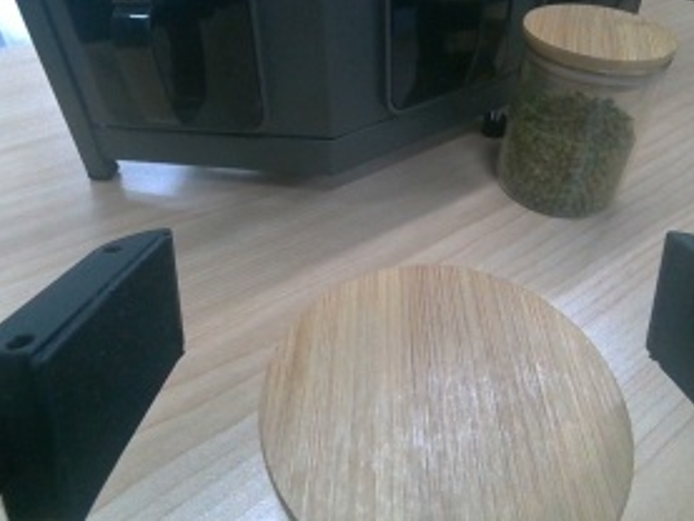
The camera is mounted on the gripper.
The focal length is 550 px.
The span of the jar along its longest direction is 10 centimetres.
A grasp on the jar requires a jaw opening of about 6 centimetres.
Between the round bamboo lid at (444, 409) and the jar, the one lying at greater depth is the jar.
